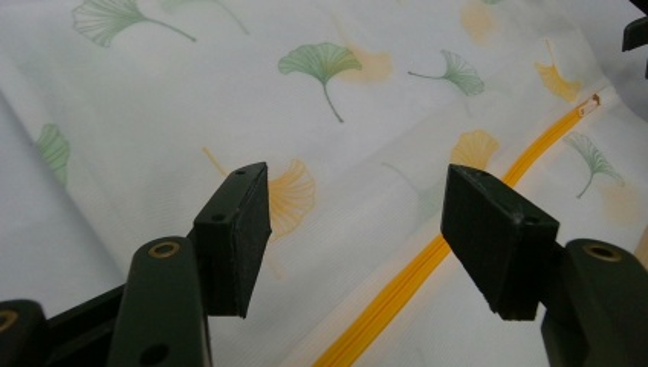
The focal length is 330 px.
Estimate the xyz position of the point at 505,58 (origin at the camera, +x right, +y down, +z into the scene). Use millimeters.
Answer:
(155, -107, 282)

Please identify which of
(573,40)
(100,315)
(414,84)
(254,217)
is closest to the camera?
(100,315)

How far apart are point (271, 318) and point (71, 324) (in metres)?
0.100

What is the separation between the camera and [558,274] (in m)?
0.069

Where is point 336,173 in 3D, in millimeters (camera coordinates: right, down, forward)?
(7, -6, 191)

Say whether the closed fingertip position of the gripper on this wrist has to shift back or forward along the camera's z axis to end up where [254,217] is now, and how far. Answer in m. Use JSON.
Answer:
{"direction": "back", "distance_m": 0.021}

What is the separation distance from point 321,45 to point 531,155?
0.171m

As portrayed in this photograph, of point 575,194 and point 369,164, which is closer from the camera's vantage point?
point 369,164

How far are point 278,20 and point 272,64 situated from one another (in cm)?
4.0

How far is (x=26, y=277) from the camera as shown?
0.133m

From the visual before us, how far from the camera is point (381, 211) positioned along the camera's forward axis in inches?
7.43

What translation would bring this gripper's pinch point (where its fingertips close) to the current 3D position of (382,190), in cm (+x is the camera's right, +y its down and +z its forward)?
(2.4, 0.2, 8.3)

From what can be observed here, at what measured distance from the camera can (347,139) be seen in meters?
0.202

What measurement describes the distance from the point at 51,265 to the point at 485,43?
12.98 inches

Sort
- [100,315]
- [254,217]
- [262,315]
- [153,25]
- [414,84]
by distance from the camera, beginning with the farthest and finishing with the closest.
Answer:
[414,84]
[153,25]
[262,315]
[254,217]
[100,315]

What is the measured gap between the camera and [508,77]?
273 millimetres

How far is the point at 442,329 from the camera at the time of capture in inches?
6.76

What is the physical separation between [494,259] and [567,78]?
0.306m

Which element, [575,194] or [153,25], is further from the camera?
[575,194]

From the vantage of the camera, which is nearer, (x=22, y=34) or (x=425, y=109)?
(x=22, y=34)

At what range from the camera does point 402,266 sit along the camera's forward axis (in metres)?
0.179

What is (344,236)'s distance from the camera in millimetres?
177

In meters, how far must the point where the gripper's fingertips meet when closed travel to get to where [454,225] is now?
0.033

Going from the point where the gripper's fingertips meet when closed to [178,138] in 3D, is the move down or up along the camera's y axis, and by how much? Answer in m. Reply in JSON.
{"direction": "up", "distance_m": 0.026}

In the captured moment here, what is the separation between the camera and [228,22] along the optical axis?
0.213 m

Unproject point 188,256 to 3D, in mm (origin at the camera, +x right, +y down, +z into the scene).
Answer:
(-28, 15, 68)

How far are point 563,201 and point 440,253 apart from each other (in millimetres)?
116
